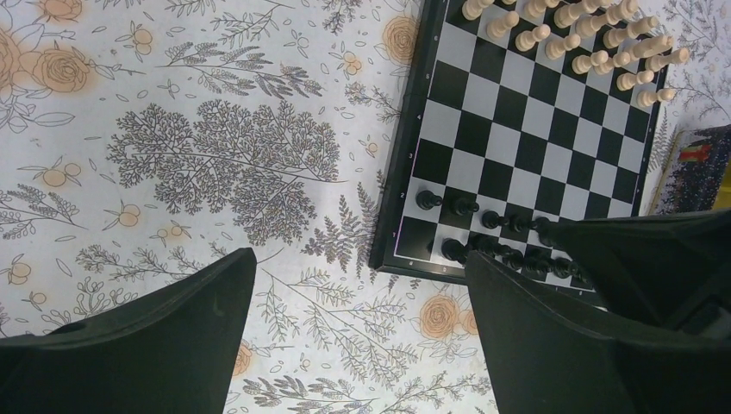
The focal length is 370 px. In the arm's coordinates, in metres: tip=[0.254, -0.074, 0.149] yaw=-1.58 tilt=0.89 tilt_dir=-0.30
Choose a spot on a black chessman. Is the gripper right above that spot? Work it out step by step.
Black chessman: at (430, 200)
Spot straight below the gripper: (301, 230)
Offset right in the picture ≈ 0.096 m
Offset up in the picture ≈ 0.023 m
Picture right, in the arm's axes = (cos(yaw), sin(yaw)) = (cos(-1.58), sin(-1.58)) = (-0.009, -1.000)
Picture up, in the arm's axes = (-sin(yaw), cos(yaw)) = (1.000, -0.009)
Move = offset right × picture right + offset up × picture up = 0.096 × (-0.009, -1.000) + 0.023 × (1.000, -0.009) = (0.022, -0.096) m
Goal = tip + move = (0.254, -0.074) + (0.022, -0.096) = (0.276, -0.170) m
Distance to move = √(0.022² + (-0.096)²) = 0.098 m
Lined up (within 0.02 m)? 0.098 ≥ 0.02, so no
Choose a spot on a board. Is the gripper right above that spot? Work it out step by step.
Board: at (524, 135)
Spot straight below the gripper: (301, 230)
Offset right in the picture ≈ 0.194 m
Offset up in the picture ≈ 0.081 m
Picture right, in the arm's axes = (cos(yaw), sin(yaw)) = (cos(-1.58), sin(-1.58)) = (-0.009, -1.000)
Picture up, in the arm's axes = (-sin(yaw), cos(yaw)) = (1.000, -0.009)
Move = offset right × picture right + offset up × picture up = 0.194 × (-0.009, -1.000) + 0.081 × (1.000, -0.009) = (0.079, -0.195) m
Goal = tip + move = (0.254, -0.074) + (0.079, -0.195) = (0.333, -0.269) m
Distance to move = √(0.079² + (-0.195)²) = 0.210 m
Lined up (within 0.02 m)? 0.210 ≥ 0.02, so no
